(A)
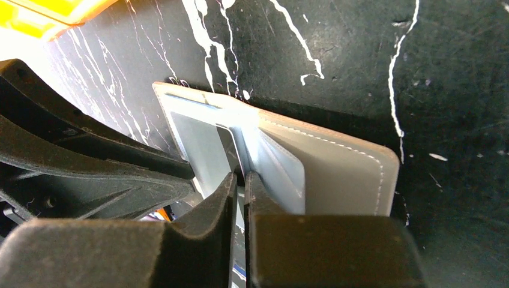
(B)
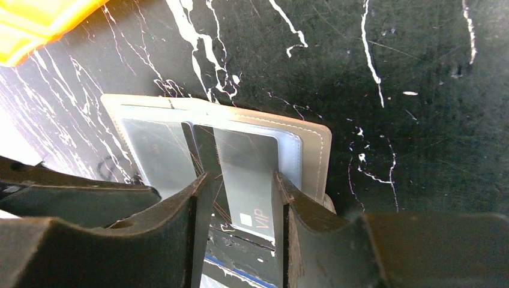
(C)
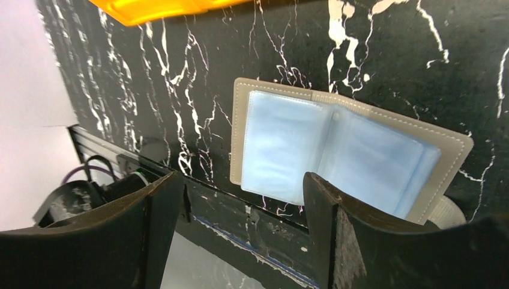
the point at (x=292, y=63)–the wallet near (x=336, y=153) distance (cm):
7.6
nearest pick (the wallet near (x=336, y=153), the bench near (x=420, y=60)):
bench
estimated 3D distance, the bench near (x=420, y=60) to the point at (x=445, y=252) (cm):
13.9
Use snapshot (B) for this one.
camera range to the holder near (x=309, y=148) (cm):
13.1
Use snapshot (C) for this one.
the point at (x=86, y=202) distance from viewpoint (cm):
33.8
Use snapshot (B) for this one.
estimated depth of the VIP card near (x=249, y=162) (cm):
15.9
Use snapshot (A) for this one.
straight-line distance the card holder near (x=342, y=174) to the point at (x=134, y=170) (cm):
11.9
